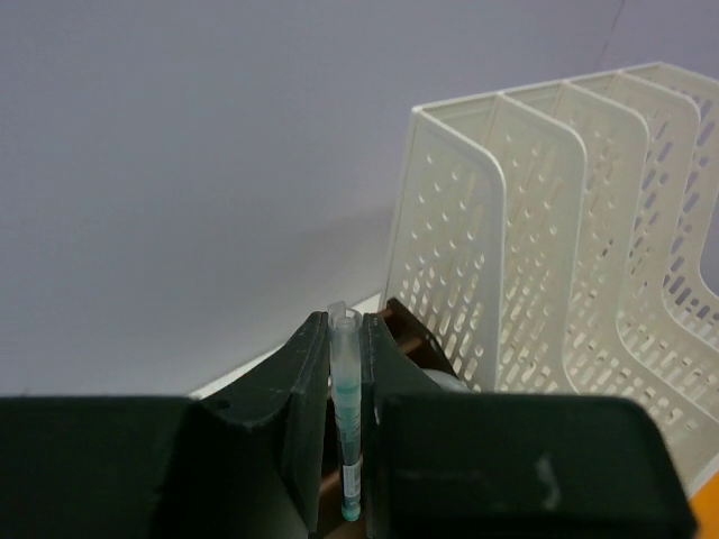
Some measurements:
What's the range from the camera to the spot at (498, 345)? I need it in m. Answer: The camera is 0.288 metres from the spot at (498, 345).
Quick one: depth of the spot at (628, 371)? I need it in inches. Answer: Somewhere near 15.5 inches.
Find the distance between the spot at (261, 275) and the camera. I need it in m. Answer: 0.395 metres, roughly.
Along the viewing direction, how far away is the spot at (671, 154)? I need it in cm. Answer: I'd say 37.8 centimetres.
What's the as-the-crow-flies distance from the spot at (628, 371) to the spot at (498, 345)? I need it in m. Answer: Roughly 0.189 metres in a straight line.
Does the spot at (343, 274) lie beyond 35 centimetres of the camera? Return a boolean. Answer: True
